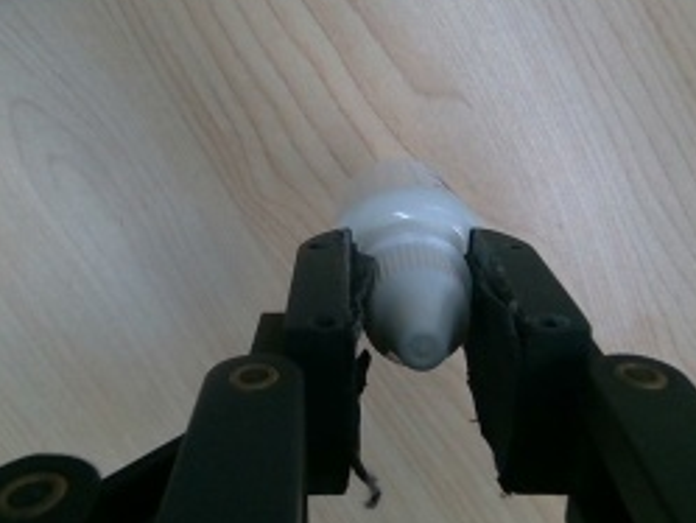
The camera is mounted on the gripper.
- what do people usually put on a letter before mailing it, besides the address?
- a postage stamp
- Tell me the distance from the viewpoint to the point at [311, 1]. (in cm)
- 19.1 cm
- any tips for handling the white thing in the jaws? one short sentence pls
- Grip it gently around the ridged cap so it doesn't get squeezed or slip.
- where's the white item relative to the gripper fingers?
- between the two fingers
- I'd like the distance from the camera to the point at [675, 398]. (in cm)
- 6.7 cm
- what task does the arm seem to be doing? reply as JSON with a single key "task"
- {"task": "grasping a small white bottle"}
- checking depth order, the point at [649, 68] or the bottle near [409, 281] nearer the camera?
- The bottle near [409, 281]
